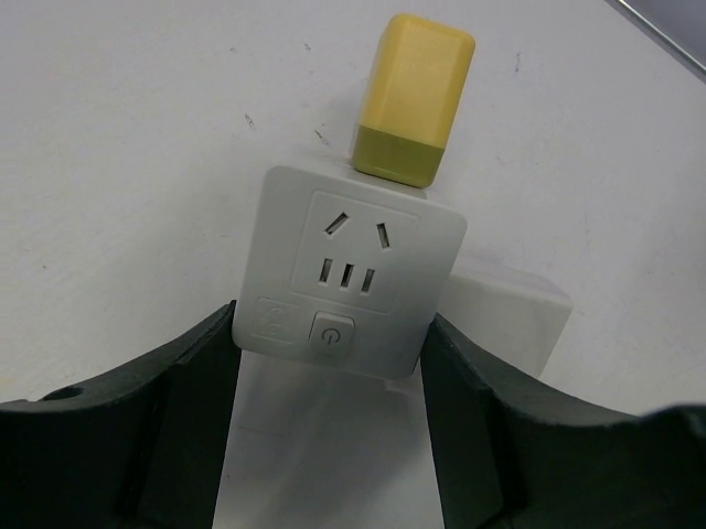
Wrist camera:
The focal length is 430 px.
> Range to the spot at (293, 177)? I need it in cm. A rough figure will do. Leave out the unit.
11
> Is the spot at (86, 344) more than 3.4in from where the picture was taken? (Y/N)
Y.
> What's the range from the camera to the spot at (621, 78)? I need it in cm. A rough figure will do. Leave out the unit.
30
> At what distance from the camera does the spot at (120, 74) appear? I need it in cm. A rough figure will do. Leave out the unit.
21
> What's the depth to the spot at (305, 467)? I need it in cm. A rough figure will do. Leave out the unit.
16
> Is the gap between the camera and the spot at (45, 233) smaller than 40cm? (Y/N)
Y.
